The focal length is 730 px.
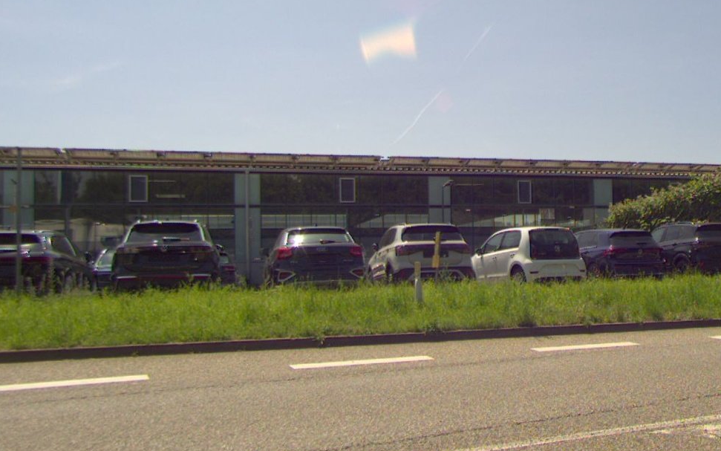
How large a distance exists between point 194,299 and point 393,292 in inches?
112

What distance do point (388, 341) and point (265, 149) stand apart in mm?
22372

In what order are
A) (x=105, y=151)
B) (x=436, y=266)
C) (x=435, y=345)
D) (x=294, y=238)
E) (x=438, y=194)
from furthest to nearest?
(x=438, y=194), (x=105, y=151), (x=294, y=238), (x=436, y=266), (x=435, y=345)

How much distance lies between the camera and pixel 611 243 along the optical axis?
1598cm

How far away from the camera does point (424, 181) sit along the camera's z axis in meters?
30.1

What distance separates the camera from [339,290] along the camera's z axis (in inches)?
439

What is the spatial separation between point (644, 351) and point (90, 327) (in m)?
6.37

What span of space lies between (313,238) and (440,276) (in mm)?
2640

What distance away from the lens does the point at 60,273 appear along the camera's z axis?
12.2 m

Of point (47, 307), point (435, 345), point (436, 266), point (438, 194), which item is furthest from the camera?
point (438, 194)

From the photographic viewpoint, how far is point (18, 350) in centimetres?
847

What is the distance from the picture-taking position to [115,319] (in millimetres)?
9468

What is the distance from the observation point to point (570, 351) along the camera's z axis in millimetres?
8021

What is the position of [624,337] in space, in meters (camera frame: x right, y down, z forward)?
(3.35, 1.37, 8.93)

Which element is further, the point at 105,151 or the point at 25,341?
the point at 105,151

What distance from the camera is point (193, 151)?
106 feet

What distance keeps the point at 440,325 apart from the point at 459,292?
1340 millimetres

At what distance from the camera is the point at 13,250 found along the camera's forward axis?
12.7 meters

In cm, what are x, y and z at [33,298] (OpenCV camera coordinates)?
(-415, 90, 1026)

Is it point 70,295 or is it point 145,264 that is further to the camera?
point 145,264

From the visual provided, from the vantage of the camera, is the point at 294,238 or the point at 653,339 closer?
the point at 653,339

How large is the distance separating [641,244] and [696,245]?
1542mm

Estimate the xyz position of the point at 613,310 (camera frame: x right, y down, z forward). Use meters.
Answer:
(3.94, 1.27, 10.94)
